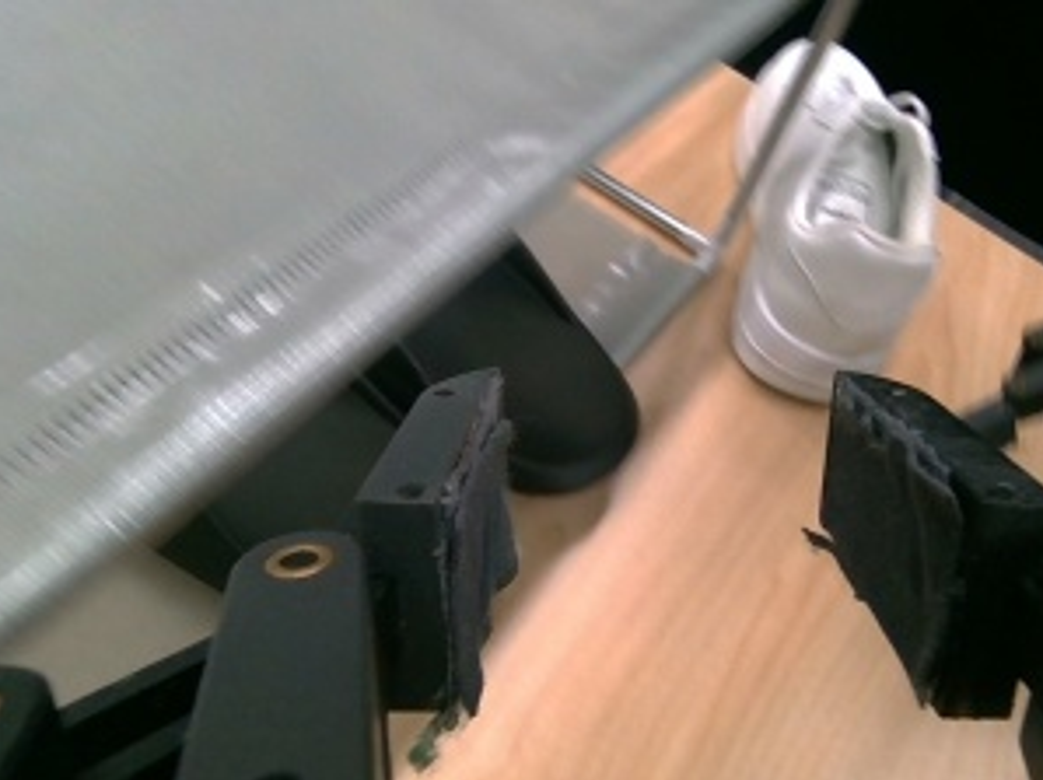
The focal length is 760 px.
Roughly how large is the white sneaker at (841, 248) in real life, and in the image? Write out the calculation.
Physical span ≈ 16.6 cm
Edge pixels: (815, 401), (867, 98)
Apparent span = sqrt((867 - 815)^2 + (401 - 98)^2) = 307 px
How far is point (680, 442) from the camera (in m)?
0.379
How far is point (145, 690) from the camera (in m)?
0.066
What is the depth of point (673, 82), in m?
0.198
